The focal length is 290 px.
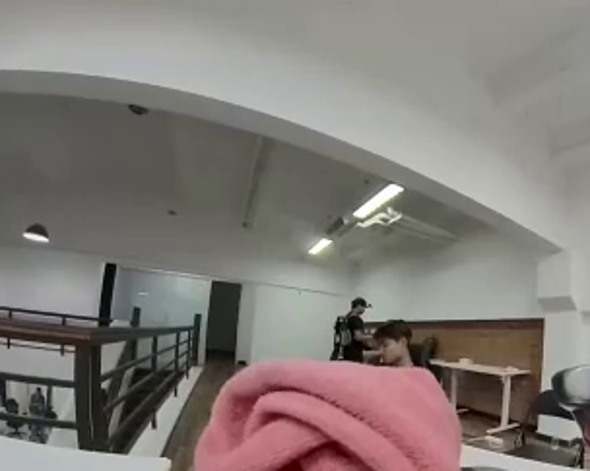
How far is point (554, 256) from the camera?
209.5 centimetres

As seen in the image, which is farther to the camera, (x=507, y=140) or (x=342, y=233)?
(x=342, y=233)

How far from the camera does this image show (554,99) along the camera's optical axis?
1889 mm

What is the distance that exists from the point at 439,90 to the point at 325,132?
1.089 meters

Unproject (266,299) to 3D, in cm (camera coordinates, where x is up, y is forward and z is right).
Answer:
(-118.3, 577.3, -56.8)

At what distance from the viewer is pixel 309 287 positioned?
587.4 cm

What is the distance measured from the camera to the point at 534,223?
1963mm

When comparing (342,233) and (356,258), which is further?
(356,258)

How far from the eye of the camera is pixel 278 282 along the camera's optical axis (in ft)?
20.237

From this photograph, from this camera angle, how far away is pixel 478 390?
283.8 cm

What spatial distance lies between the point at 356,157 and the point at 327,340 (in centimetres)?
463.1

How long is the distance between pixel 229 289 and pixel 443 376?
15.138 feet

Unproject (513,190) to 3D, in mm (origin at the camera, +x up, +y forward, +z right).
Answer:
(479, 1982, 1707)

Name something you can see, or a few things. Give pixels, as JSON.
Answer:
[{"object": "cloth", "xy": [350, 446]}]

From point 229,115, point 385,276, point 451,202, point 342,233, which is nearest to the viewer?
point 229,115

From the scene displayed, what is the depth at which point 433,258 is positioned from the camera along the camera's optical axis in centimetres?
438.6

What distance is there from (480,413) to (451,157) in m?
3.219

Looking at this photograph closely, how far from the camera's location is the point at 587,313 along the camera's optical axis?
172.1 centimetres
